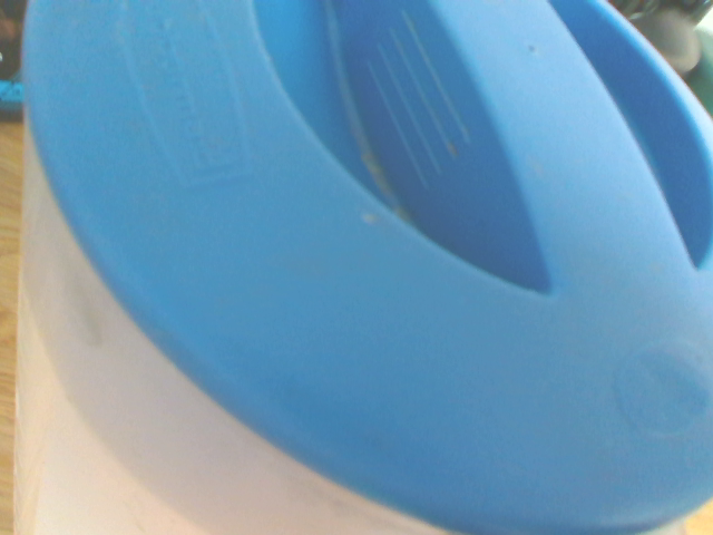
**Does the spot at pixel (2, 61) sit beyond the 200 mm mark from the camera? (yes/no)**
Yes

